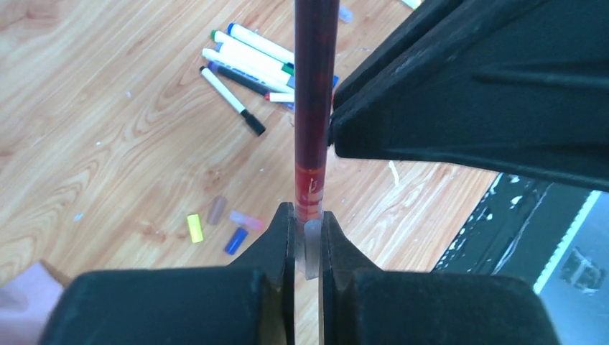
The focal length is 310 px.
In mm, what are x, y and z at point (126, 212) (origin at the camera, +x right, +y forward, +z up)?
(-202, 340, -40)

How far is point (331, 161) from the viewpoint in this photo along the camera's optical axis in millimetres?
375

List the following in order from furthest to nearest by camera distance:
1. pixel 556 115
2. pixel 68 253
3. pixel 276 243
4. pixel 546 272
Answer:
pixel 546 272 > pixel 68 253 > pixel 276 243 > pixel 556 115

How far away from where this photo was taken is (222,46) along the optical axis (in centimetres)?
36.1

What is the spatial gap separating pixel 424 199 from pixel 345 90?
335mm

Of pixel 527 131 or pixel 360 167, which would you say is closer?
pixel 527 131

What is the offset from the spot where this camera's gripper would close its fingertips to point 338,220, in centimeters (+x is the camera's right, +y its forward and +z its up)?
(3.5, 22.0, -3.4)

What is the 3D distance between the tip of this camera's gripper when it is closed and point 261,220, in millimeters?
218

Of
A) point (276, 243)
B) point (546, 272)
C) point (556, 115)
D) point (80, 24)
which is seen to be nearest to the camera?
point (556, 115)

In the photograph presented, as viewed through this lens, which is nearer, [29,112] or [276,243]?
[276,243]

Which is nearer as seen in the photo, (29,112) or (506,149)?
(506,149)

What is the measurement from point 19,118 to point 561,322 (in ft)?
2.250

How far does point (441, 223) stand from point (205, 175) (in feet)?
0.956

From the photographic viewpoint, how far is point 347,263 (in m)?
0.082

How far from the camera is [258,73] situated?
36.4cm

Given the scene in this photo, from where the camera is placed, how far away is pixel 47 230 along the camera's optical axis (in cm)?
32.8

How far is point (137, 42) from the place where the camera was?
0.359m

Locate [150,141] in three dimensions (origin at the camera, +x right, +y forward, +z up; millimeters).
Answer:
(-181, 350, 39)

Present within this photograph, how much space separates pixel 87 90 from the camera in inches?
13.66

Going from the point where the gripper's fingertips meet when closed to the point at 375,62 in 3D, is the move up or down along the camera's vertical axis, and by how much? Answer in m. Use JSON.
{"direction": "up", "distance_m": 0.046}

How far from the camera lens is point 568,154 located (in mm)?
68

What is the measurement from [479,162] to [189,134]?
0.339 metres

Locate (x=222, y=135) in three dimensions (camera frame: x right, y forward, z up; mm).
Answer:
(-101, 362, 47)

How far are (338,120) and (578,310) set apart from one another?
1.632 feet

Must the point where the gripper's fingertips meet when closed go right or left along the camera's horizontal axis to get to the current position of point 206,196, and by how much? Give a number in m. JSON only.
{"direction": "left", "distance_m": 0.117}

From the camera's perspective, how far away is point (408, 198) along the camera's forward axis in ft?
1.254

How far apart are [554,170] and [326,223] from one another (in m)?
0.072
